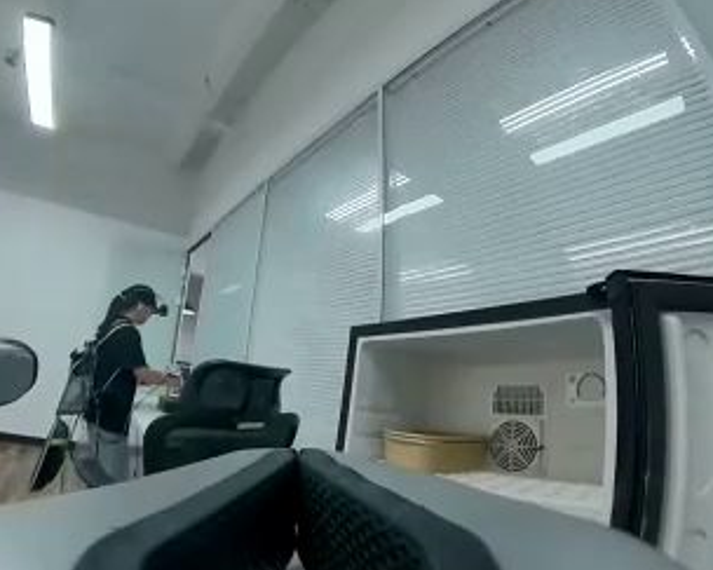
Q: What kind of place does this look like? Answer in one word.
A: Office
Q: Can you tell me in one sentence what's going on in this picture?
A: A camera behind a pair of dark gripper fingers looks towards an open fridge or freezer with a round container inside, while a person in a cap stands working at a table in the background near a dark chair.
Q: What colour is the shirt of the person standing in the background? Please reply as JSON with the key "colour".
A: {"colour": "black"}
Q: How far apart, point to point, are the spot at pixel 120,43 and the tan container seen at 435,449?
A: 319 cm.
